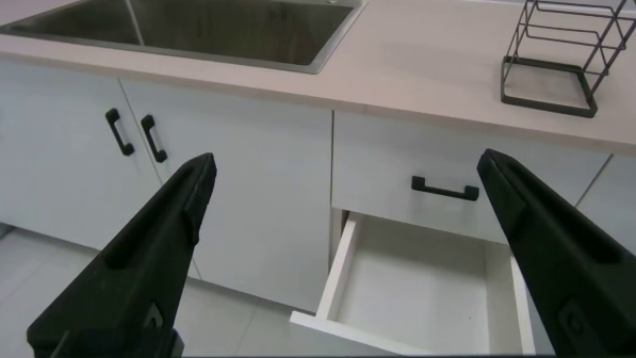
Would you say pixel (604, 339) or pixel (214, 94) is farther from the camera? pixel (214, 94)
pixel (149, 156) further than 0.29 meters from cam Yep.
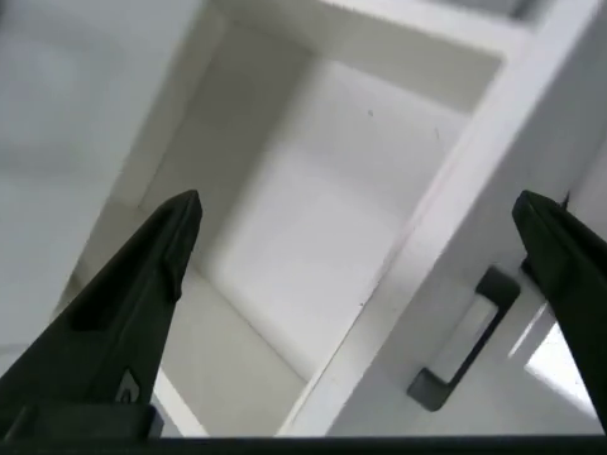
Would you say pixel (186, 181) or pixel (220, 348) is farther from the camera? pixel (186, 181)
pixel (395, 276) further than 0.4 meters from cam Nope.
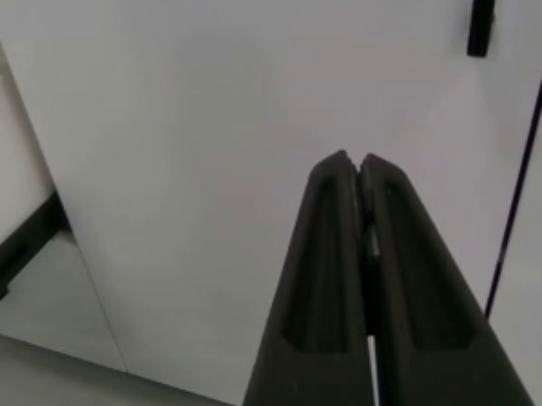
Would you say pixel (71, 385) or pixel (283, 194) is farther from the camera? pixel (71, 385)
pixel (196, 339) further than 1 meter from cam Nope.
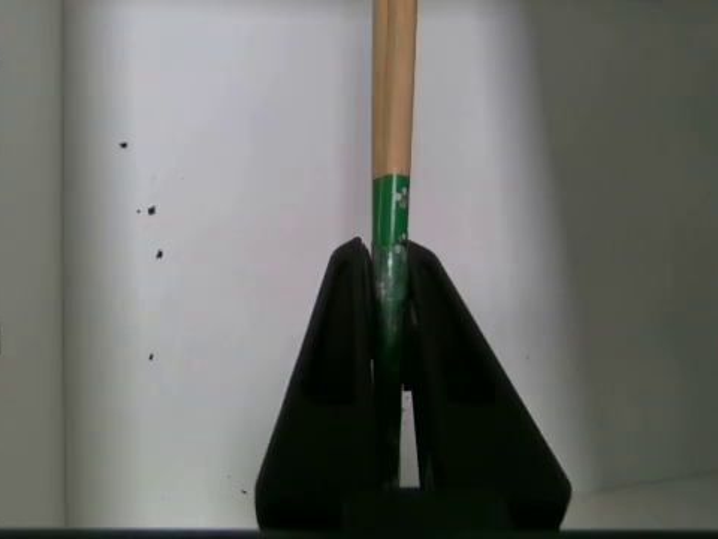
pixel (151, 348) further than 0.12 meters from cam Yep.
